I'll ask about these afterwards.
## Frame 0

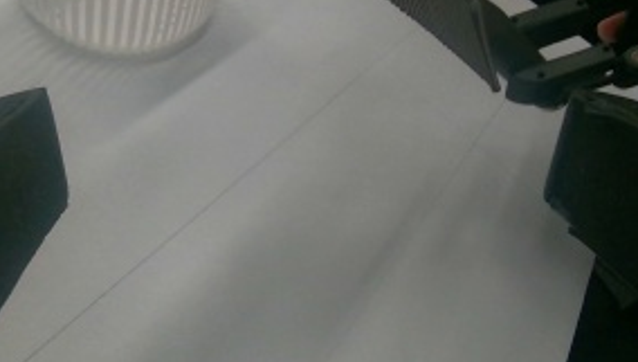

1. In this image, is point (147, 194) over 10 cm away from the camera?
Yes.
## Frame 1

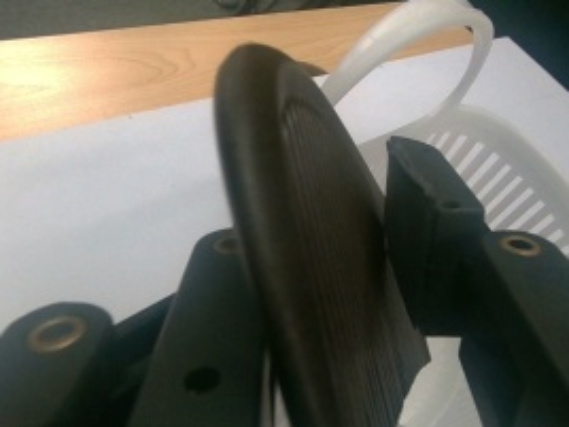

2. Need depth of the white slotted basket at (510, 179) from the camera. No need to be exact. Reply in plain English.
Looking through the camera, the white slotted basket at (510, 179) is about 19 cm away.
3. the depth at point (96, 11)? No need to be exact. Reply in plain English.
In camera coordinates, point (96, 11) has a depth of 127 cm.
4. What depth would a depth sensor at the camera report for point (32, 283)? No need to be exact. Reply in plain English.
The range from the camera to point (32, 283) is 19 cm.
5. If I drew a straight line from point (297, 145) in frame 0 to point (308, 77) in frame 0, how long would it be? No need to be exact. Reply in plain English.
The real-world distance between point (297, 145) in frame 0 and point (308, 77) in frame 0 is approximately 6 cm.
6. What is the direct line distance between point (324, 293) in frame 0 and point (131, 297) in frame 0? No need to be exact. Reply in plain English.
From point (324, 293) in frame 0 to point (131, 297) in frame 0 it is 9 cm.
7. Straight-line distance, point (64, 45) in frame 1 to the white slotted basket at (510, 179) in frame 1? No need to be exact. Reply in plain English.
A string stretched from point (64, 45) in frame 1 to the white slotted basket at (510, 179) in frame 1 would measure 28 cm.
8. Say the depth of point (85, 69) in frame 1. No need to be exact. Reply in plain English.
Point (85, 69) in frame 1 sits 30 cm from the camera.
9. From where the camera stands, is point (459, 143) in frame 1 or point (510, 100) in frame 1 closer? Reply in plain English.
Comparing point (459, 143) in frame 1 and point (510, 100) in frame 1, the smaller distance from the camera belongs to point (459, 143) in frame 1.
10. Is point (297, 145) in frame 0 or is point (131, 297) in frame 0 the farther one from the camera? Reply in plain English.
From the camera's viewpoint, the farther of point (297, 145) in frame 0 and point (131, 297) in frame 0 is point (297, 145) in frame 0.
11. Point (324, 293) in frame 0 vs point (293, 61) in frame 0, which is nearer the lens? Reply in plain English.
In the comparison between point (324, 293) in frame 0 and point (293, 61) in frame 0, the closer to the camera is point (324, 293) in frame 0.
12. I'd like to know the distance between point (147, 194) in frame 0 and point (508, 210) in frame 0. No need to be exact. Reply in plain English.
Straight-line distance, point (147, 194) in frame 0 to point (508, 210) in frame 0: 24 cm.
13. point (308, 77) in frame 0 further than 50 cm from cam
No.
